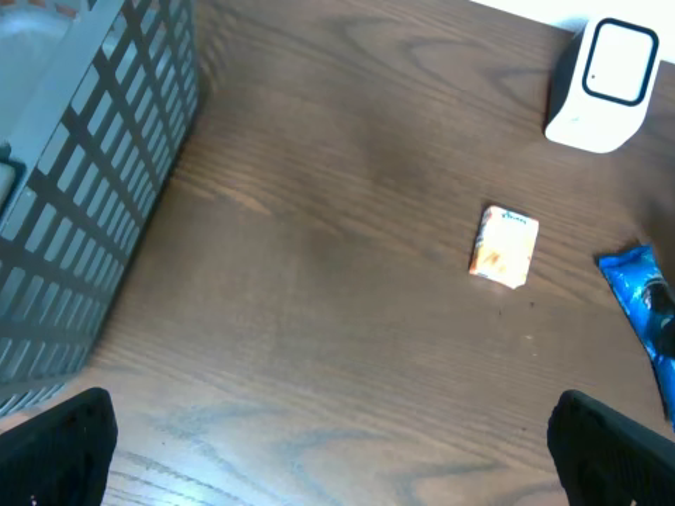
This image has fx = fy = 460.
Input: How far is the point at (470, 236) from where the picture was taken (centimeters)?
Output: about 49.9 cm
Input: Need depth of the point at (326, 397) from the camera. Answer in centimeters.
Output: about 43.8 cm
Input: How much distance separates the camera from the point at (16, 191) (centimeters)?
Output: about 17.7 cm
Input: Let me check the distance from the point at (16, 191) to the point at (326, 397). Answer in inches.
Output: about 13.0 in
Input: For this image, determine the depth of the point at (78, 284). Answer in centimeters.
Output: about 31.1 cm
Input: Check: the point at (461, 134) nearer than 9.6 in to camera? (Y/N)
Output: N
